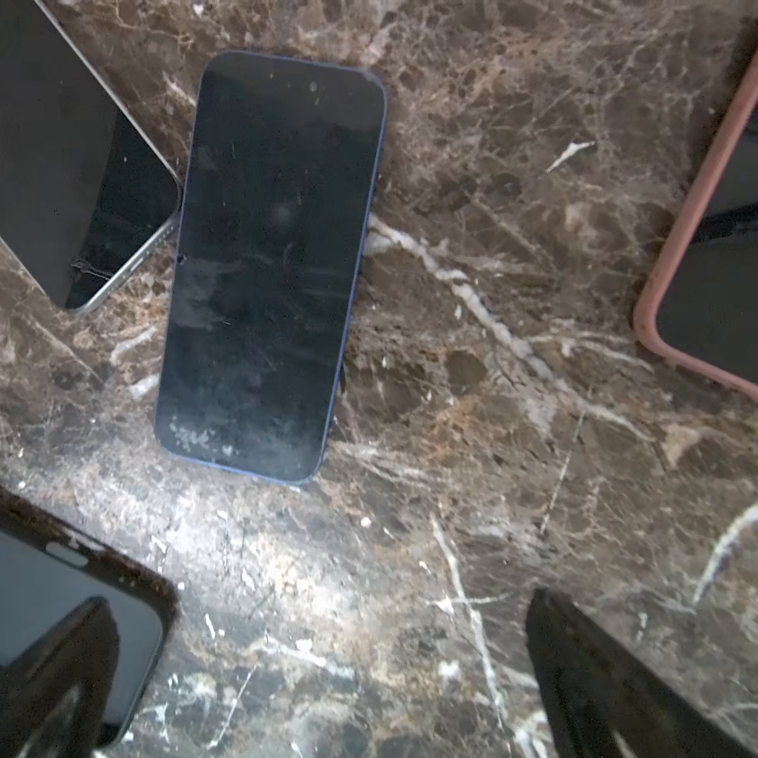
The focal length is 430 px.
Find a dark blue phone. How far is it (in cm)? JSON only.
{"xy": [288, 127], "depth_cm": 15.6}
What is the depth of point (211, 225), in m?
0.16
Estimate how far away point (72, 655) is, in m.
0.08
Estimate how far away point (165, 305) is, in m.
0.18
